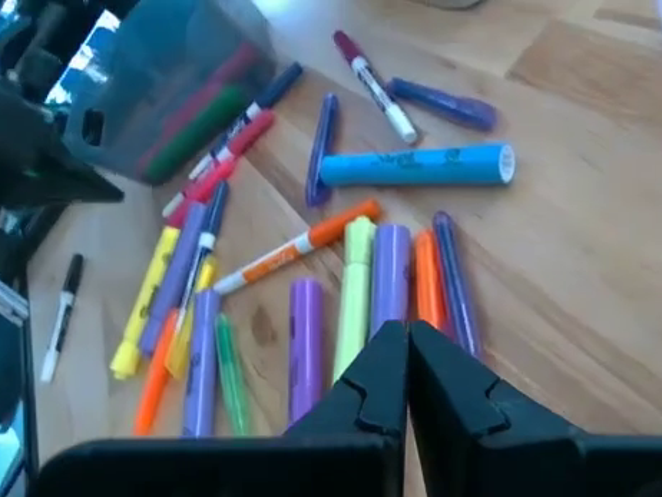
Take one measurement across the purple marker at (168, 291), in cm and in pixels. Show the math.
True size ≈ 11.8 cm
Endpoints: (143, 354), (204, 206)
Size in the image = √((204 − 143)² + (354 − 206)²) = 160 px
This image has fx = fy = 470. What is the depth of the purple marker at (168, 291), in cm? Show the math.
Depth = focal length × true size / size in the image = 470 × 11.8 / 160 = 34.7 cm
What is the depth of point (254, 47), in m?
0.371
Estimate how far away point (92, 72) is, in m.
0.349
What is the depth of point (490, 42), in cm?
26.1
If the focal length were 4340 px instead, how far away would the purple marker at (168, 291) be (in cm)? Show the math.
Depth = focal length × true size / size in the image = 4340 × 11.8 / 160 = 320.1 cm
